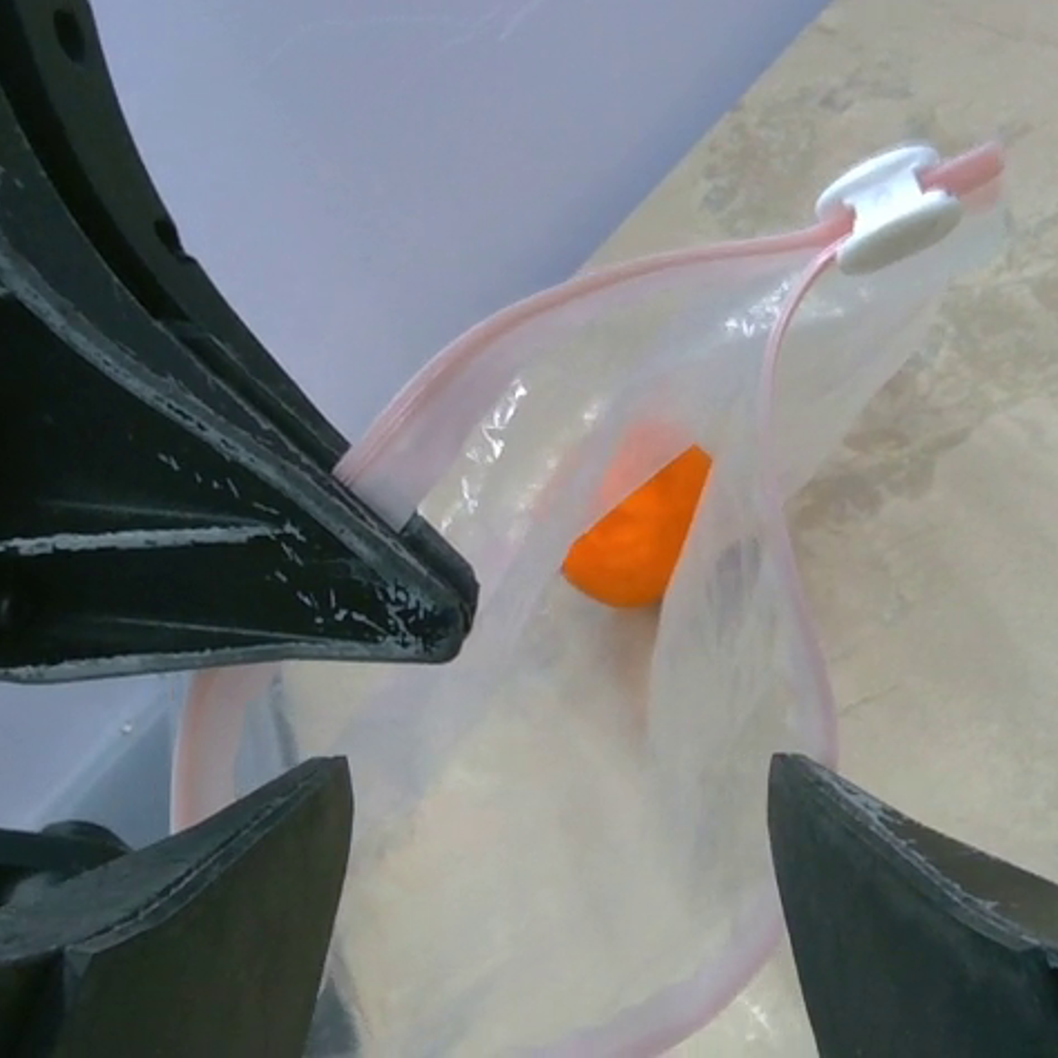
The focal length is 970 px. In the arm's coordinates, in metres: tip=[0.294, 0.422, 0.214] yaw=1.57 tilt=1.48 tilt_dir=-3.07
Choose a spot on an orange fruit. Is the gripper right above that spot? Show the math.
Orange fruit: pixel (623, 556)
Going straight down, the gripper lands at: (1004, 1034)
Offset right in the image ≈ -0.083 m
Offset up in the image ≈ 0.184 m
Image right, in the arm's axes = (cos(yaw), sin(yaw)) = (cos(1.57), sin(1.57)) = (0.001, 1.000)
Image up, in the arm's axes = (-sin(yaw), cos(yaw)) = (-1.000, 0.001)
Move = offset right × image right + offset up × image up = -0.083 × (0.001, 1.000) + 0.184 × (-1.000, 0.001) = (-0.184, -0.083) m
Target = tip + move = (0.294, 0.422) + (-0.184, -0.083) = (0.110, 0.339) m
Length of the move = √((-0.184)² + (-0.083)²) = 0.202 m
Lined up (within 0.02 m)? 0.202 ≥ 0.02, so no
